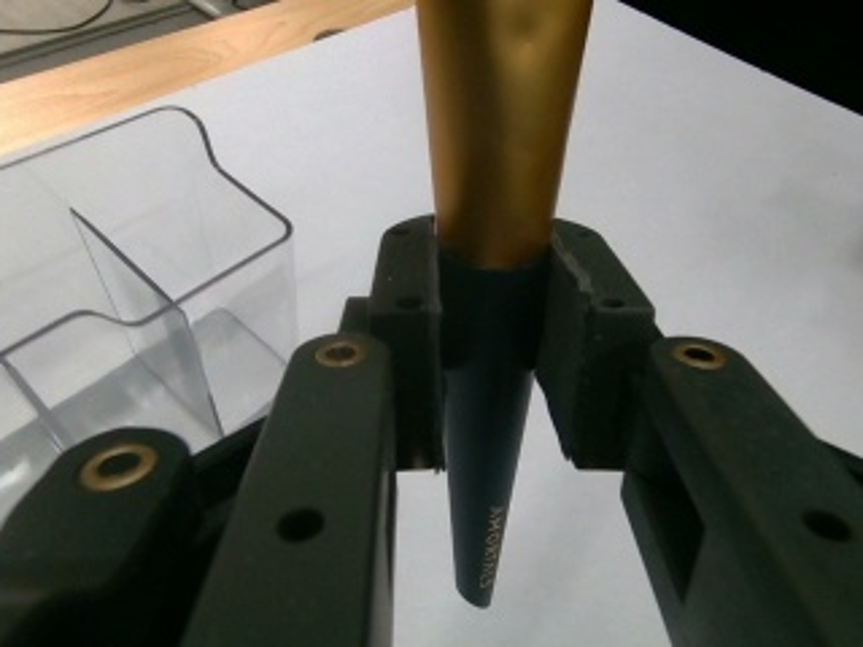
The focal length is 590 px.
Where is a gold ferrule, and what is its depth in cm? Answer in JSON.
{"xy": [502, 47], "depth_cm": 7.5}
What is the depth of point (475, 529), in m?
0.145
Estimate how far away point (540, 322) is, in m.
0.106
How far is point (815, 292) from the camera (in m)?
0.339
